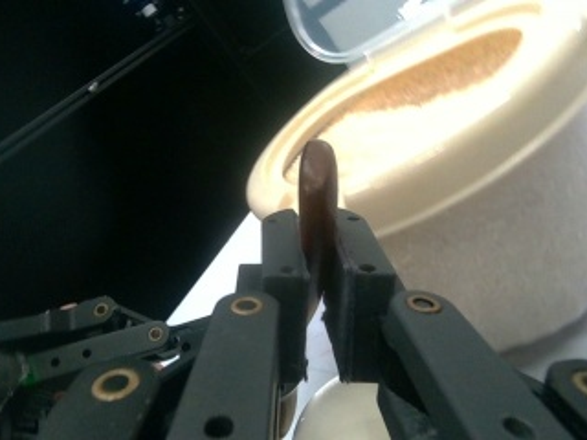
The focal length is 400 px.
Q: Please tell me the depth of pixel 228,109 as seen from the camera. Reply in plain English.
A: The camera depth at pixel 228,109 is 147.9 cm.
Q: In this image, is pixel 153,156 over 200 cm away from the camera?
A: no
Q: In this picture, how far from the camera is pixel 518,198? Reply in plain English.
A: From the lens, pixel 518,198 is about 16.8 cm away.
